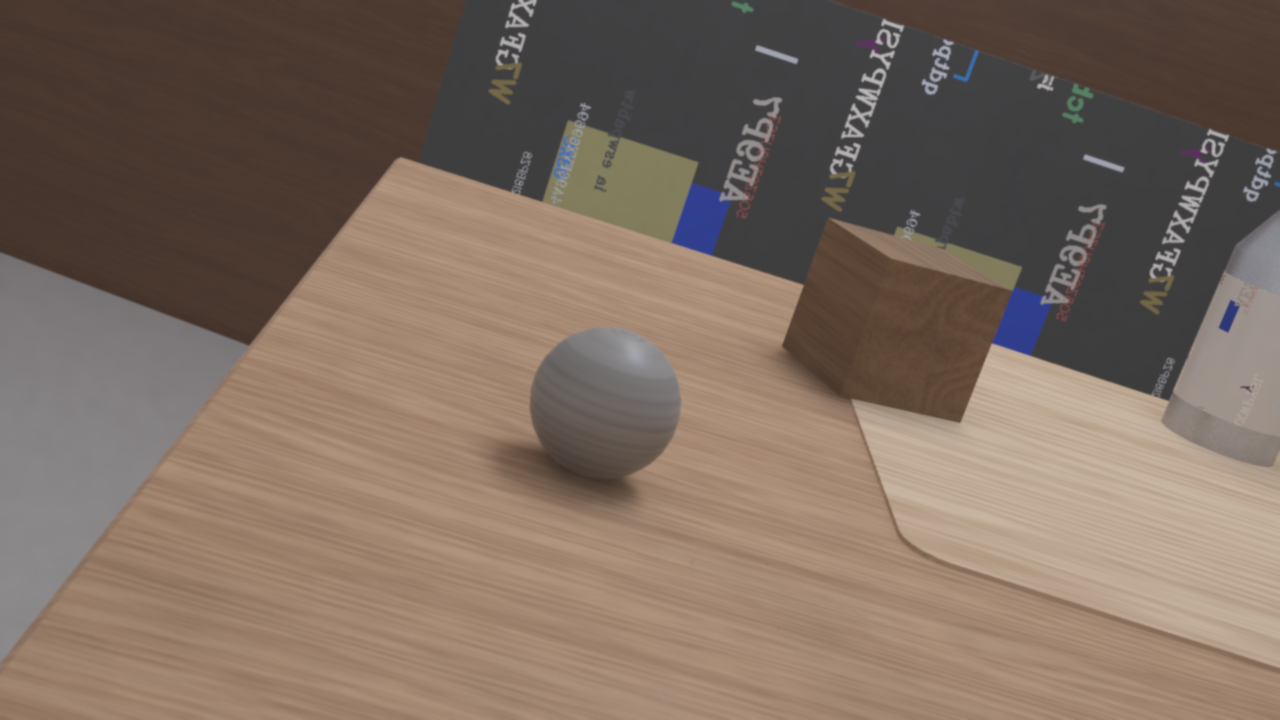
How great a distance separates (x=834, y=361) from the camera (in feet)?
2.006

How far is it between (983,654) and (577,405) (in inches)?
4.63

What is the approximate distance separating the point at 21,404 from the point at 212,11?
93.5 cm

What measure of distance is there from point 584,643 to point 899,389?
29.7cm

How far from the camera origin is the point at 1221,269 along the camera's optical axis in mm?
1177

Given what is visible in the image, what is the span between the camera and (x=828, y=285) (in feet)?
2.056

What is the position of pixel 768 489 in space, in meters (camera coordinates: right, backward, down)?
(0.037, -0.475, 0.037)

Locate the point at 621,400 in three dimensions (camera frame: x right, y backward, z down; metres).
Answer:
(-0.005, -0.414, 0.010)

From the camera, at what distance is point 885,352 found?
0.603 meters

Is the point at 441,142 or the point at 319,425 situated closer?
the point at 319,425

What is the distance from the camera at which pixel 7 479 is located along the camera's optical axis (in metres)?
2.419

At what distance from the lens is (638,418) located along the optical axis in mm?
415

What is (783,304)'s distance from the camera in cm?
74.2

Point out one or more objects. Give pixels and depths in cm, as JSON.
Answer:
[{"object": "ball", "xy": [605, 402], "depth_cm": 41.3}]

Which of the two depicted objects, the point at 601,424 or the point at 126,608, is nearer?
the point at 126,608

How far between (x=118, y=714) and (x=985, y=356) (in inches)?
16.57

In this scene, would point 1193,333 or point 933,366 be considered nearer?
point 933,366

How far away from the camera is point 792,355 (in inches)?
25.25
